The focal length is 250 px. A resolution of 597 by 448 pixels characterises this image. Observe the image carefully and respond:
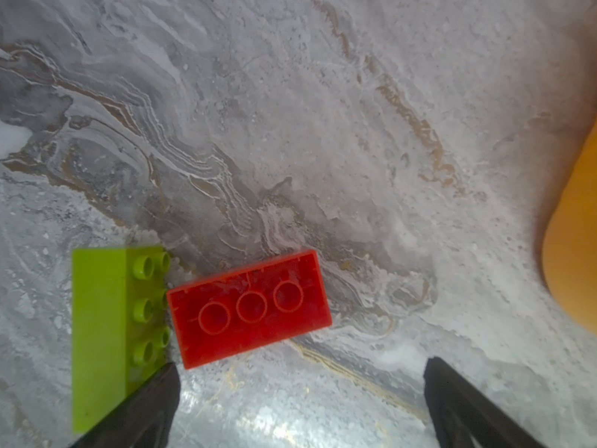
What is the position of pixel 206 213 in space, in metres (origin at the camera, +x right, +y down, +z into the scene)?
(-0.046, -0.005, 0.126)

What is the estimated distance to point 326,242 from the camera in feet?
0.429

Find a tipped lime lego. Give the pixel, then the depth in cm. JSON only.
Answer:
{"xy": [105, 333], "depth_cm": 9.2}

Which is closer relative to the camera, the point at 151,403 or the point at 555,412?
the point at 151,403

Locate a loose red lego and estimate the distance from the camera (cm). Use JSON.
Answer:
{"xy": [249, 310], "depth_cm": 11.0}

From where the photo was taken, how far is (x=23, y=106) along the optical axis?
0.396 ft

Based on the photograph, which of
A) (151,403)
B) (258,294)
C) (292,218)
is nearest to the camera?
(151,403)

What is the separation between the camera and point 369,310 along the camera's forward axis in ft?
0.432

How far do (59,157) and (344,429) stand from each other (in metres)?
0.190

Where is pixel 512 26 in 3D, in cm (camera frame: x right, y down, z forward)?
(12.1, -10.4, 14.1)

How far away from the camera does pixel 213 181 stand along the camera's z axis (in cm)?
12.7

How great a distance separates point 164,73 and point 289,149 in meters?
0.070

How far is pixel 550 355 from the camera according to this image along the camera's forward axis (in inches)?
5.49

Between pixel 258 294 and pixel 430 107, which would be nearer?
pixel 258 294

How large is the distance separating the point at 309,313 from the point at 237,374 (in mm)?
53

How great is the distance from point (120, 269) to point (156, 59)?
9.7cm

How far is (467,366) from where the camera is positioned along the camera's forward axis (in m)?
0.135

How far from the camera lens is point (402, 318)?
0.436ft

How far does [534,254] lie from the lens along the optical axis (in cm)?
13.9
